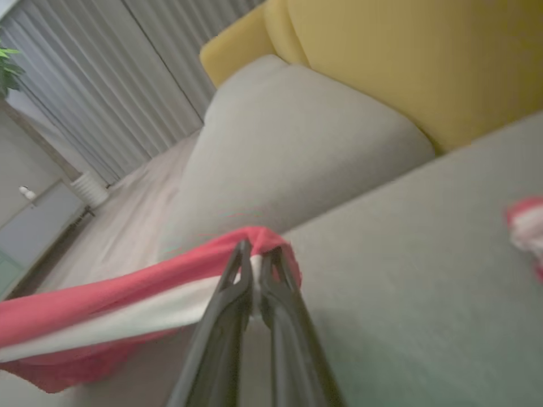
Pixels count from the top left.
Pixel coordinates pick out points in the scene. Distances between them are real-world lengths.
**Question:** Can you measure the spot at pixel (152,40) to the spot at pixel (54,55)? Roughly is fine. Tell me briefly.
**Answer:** Straight line: 1.1m.

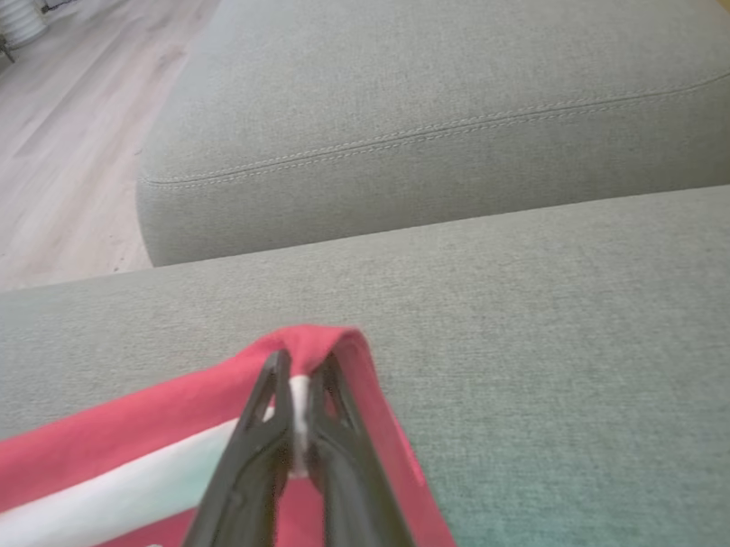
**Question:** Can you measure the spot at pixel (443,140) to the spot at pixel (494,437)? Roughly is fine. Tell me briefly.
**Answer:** Straight line: 0.3m.

